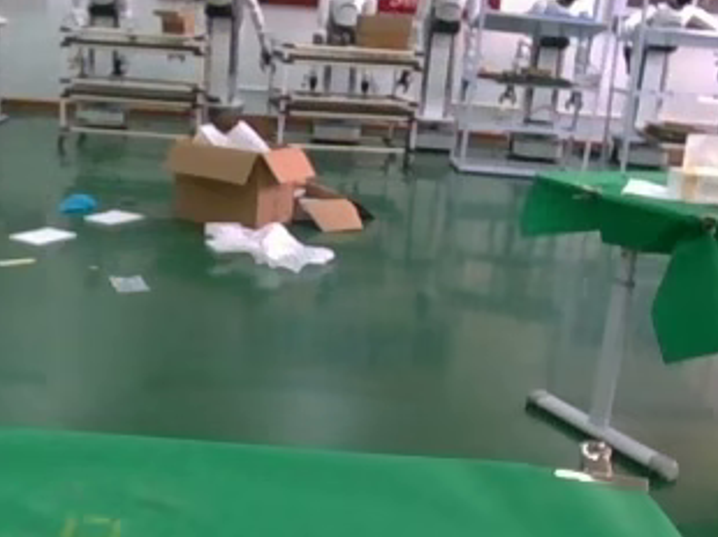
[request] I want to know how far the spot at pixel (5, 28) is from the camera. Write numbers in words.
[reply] Five hundred seventy-nine centimetres
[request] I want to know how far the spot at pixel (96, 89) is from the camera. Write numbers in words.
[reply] Five hundred fifty-one centimetres
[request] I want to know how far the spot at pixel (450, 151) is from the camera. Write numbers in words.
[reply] Six hundred fourteen centimetres
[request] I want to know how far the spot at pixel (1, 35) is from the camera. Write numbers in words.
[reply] Five hundred seventy-nine centimetres
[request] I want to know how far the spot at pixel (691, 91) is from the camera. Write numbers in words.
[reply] Five hundred seventy-seven centimetres
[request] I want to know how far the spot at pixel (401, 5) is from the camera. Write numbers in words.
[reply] Five hundred eighty-five centimetres
